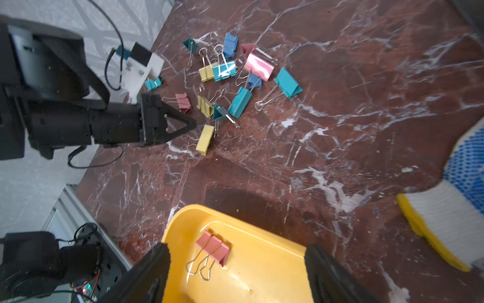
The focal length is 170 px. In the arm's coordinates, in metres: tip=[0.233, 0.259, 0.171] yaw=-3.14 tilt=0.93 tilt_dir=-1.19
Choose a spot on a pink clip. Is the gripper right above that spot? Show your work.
Pink clip: pixel (219, 255)
Where the gripper would land: (279, 239)
Error right in the image: about -0.100 m
Error up in the image: about -0.025 m
Image right, in the arm's axes = (cos(yaw), sin(yaw)) = (cos(-3.14), sin(-3.14)) = (-1.000, -0.002)
Image up, in the arm's axes = (-sin(yaw), cos(yaw)) = (0.002, -1.000)
Move = error right * image right + error up * image up = -0.100 * (-1.000, -0.002) + (-0.025) * (0.002, -1.000) = (0.100, 0.025) m
Goal = tip + move = (0.233, 0.259) + (0.100, 0.025) = (0.333, 0.284) m
Distance to move = sqrt(0.100^2 + 0.025^2) = 0.103 m
Lined up (within 0.02 m)? 0.103 >= 0.02, so no
